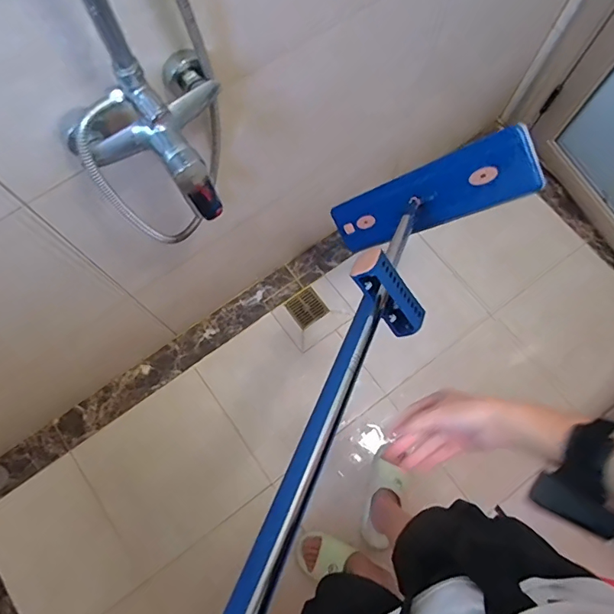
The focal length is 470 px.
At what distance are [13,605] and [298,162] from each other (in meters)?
1.321

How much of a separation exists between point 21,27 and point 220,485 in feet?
3.406

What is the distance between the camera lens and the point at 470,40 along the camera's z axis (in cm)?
124.9

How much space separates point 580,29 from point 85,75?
1.308 metres

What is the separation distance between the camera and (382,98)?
1343mm

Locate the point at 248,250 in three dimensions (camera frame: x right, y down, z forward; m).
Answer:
(-0.172, -0.167, 1.367)

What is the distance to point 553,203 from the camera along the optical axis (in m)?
1.505

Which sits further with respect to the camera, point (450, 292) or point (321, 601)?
point (450, 292)

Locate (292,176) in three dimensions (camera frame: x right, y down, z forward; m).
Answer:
(-0.044, -0.381, 1.365)

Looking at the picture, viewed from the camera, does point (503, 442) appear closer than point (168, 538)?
Yes

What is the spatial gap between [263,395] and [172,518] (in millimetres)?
376

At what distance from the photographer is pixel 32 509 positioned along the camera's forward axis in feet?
3.781

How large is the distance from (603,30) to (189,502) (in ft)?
5.387

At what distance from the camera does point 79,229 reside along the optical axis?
0.729 meters

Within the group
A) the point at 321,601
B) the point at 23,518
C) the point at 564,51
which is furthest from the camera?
the point at 564,51

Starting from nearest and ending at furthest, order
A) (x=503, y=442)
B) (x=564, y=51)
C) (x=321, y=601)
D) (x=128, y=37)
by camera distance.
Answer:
(x=503, y=442) < (x=128, y=37) < (x=321, y=601) < (x=564, y=51)

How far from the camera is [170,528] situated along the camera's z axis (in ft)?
3.790

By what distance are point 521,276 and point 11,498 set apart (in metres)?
1.494

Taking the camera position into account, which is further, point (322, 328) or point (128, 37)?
point (322, 328)

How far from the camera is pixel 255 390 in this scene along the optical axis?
4.201 ft

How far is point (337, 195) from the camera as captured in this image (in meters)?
1.439

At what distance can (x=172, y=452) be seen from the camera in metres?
1.215

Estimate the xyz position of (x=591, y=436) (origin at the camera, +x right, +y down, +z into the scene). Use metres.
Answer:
(0.247, 0.112, 0.404)
